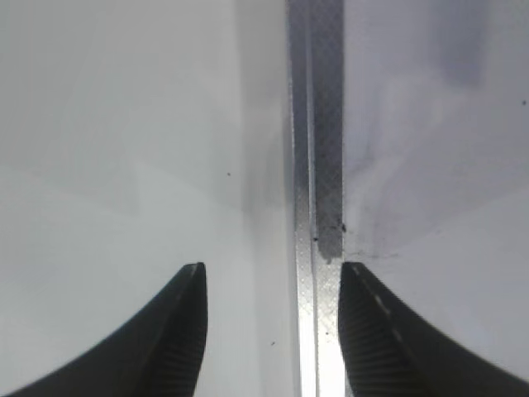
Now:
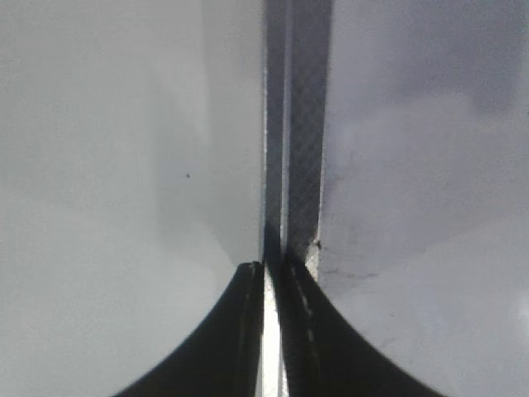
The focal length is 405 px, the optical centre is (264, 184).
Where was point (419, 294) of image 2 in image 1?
[437, 271]
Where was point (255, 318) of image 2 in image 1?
on the gripper
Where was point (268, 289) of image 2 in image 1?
[301, 270]
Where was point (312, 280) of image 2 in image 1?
on the gripper
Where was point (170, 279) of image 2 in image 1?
[218, 265]
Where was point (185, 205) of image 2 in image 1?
[229, 200]
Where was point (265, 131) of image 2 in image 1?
[293, 133]
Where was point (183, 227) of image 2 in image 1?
[228, 219]
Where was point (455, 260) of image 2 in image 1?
[466, 239]
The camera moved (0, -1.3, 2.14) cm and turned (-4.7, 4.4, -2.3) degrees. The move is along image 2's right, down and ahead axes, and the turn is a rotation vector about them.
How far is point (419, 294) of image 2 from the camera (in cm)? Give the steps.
Same point in image 1: (437, 271)
Lens distortion: small
With the camera's turn undone = (437, 271) rotated by (4.7, -4.4, 2.3) degrees = (396, 241)
Disparity in y = 241 - 294 = -53 px
Pixels from centre = 241 - 184 = 57 px
Depth = (focal length · move down - pixels from centre · move ahead) / disparity = (405 · (-1.3) - 57 · 2.14) / (-53) = (-526.5 - 121.98) / (-53) = -648.48 / (-53) = 12.2 cm
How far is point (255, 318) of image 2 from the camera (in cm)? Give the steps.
Same point in image 1: it moves with the camera, so can't triangulate
Depth ≈ 9.3 cm
